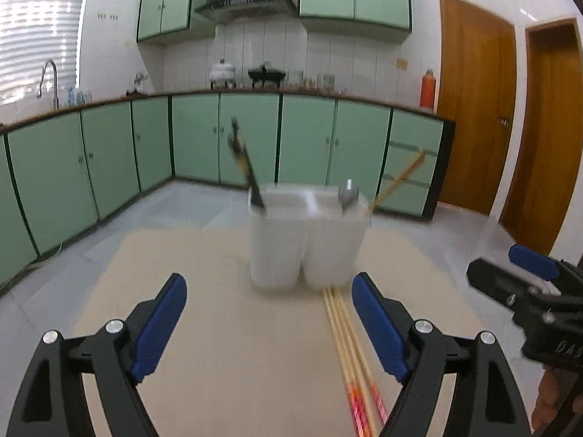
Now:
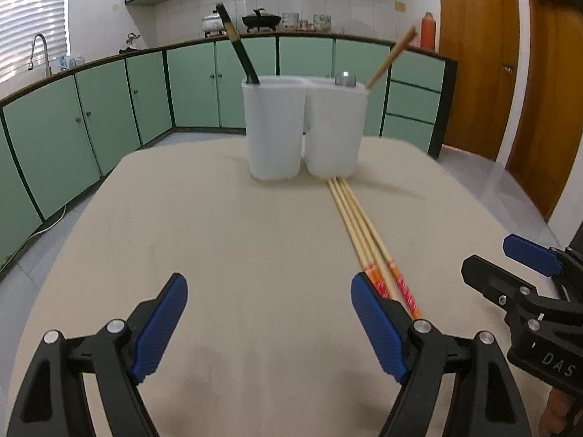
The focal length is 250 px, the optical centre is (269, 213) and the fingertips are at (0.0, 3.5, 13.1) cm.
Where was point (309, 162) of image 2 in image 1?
[306, 272]
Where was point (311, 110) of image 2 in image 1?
[311, 238]
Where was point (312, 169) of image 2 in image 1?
[309, 278]
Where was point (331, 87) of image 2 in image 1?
[334, 213]
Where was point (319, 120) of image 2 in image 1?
[318, 245]
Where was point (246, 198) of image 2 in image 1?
[245, 306]
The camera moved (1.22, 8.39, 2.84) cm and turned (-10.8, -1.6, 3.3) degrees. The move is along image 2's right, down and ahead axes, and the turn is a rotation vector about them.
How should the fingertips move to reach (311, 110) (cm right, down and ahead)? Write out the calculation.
In image 1: (311, 238)
Lens distortion: too large to triangulate
Depth ~ 26.4 cm
Right of the camera ~ 4.7 cm
Down from the camera ~ -11.7 cm
Offset = (right, down, depth) - fingertips = (4.7, -11.7, 26.4) - (0.0, 3.5, 13.1) = (4.7, -15.2, 13.3) cm
Between the fingers? no
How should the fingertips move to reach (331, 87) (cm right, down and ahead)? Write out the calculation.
In image 1: (334, 213)
Lens distortion: too large to triangulate
Depth ~ 24.3 cm
Right of the camera ~ 6.8 cm
Down from the camera ~ -13.8 cm
Offset = (right, down, depth) - fingertips = (6.8, -13.8, 24.3) - (0.0, 3.5, 13.1) = (6.8, -17.3, 11.2) cm
Between the fingers? no
